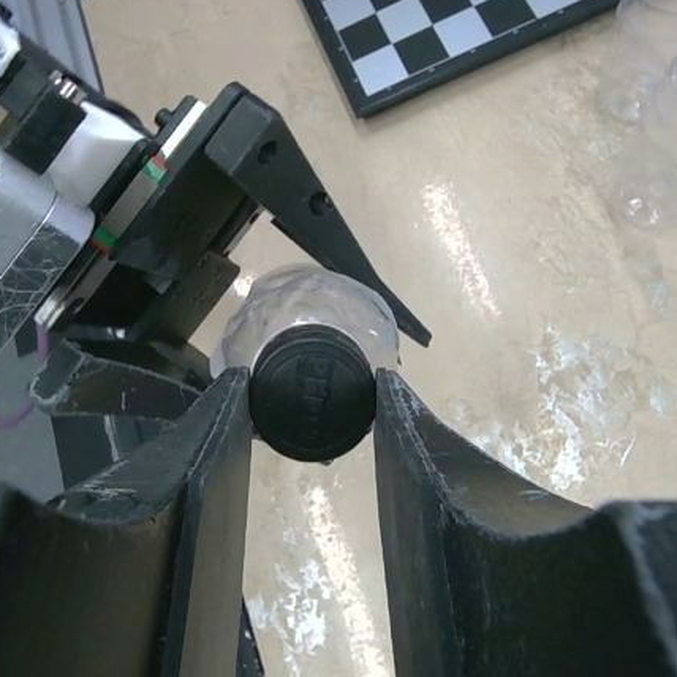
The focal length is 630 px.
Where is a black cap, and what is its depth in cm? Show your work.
Position in the image: (313, 380)
Edges: (313, 325), (313, 461)
Apparent size = 461 − 325 = 136 px
Actual size ≈ 3.1 cm
Distance = focal length × actual size ÷ apparent size = 630 × 3.1 ÷ 136 = 14.4 cm
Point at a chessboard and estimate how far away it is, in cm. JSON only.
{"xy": [415, 0], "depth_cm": 50.8}
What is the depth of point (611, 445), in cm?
40.6
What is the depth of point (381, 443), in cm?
9.7
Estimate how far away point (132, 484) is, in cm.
7.7
